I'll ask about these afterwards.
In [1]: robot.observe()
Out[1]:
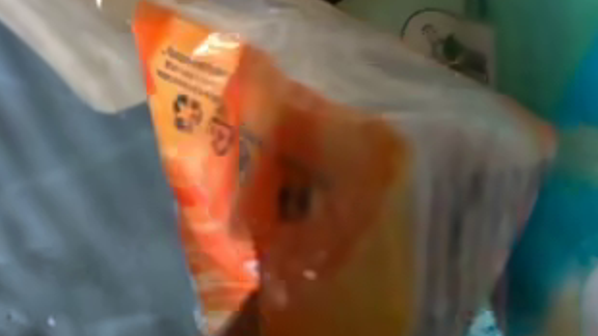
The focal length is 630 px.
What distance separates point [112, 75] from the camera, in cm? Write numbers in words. eleven centimetres
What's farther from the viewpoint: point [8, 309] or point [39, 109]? point [8, 309]
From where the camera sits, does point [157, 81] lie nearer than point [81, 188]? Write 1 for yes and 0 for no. 1
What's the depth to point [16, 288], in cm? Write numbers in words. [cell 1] seventeen centimetres
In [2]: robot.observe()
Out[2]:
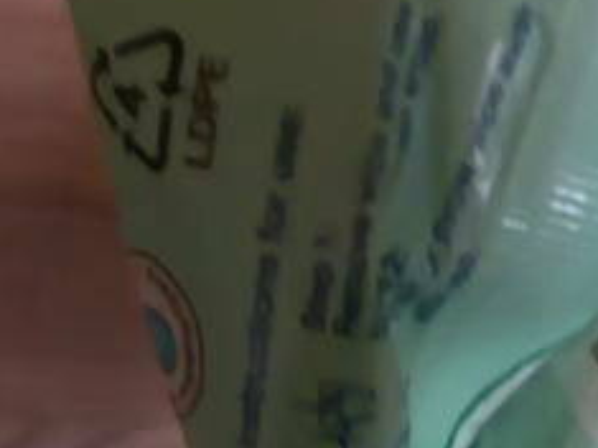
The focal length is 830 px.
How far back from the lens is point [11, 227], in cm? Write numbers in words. thirty-one centimetres
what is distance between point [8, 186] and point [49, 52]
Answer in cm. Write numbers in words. five centimetres
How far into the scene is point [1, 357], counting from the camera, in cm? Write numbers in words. thirty-two centimetres
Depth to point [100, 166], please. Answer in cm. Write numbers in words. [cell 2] thirty-one centimetres
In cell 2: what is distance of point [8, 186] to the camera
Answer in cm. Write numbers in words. thirty-one centimetres
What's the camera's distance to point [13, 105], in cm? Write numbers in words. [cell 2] thirty centimetres
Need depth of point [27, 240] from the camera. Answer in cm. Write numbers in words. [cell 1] sixteen centimetres
